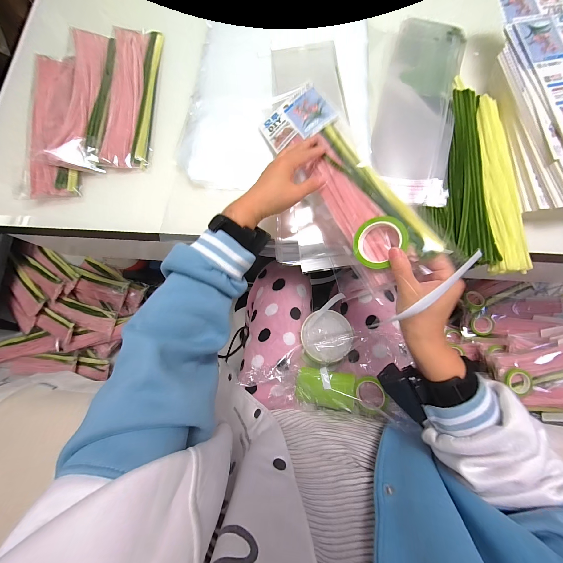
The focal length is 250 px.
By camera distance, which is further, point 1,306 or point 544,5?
point 1,306

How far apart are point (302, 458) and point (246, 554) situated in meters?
0.179

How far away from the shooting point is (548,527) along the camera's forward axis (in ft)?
0.697

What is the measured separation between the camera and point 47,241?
0.884m

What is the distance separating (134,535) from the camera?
0.515 ft

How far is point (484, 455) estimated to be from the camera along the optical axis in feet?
0.816

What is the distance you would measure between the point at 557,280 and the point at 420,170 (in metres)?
0.825

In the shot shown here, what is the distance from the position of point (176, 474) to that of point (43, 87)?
703mm

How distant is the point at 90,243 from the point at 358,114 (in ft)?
3.330

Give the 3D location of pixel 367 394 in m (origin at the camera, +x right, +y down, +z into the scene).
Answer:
(0.156, 0.204, 0.448)

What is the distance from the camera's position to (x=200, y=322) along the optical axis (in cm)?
28.3

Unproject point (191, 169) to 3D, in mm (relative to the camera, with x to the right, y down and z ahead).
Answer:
(-155, -193, 426)

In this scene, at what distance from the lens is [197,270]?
0.887ft

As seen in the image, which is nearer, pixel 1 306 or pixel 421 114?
pixel 421 114

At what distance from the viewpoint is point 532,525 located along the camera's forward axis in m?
0.219

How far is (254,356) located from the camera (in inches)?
18.77

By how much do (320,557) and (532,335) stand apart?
844mm

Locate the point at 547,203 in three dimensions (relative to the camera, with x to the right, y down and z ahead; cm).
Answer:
(40.0, -11.7, 37.0)

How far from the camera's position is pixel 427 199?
15.52 inches

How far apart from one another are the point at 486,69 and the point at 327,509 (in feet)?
2.531

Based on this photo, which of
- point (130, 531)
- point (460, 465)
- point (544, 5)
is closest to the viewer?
point (130, 531)

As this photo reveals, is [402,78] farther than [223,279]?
Yes

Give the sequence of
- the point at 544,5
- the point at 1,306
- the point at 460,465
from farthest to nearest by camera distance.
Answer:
the point at 1,306 → the point at 544,5 → the point at 460,465
